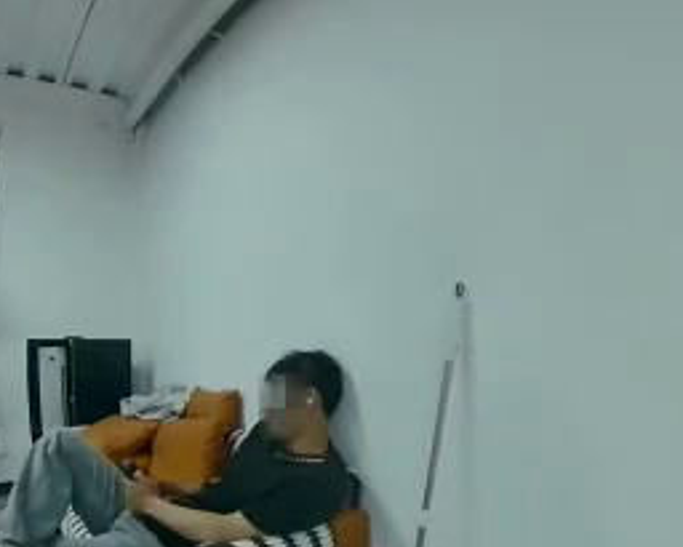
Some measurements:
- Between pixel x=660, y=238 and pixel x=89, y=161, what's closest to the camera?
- pixel x=660, y=238
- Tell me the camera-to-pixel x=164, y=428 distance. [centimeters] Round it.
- 153 centimeters
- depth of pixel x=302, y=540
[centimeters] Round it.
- 80 centimeters
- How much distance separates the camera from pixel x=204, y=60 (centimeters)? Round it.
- 223 centimeters
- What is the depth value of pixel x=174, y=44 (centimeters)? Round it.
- 223 centimeters
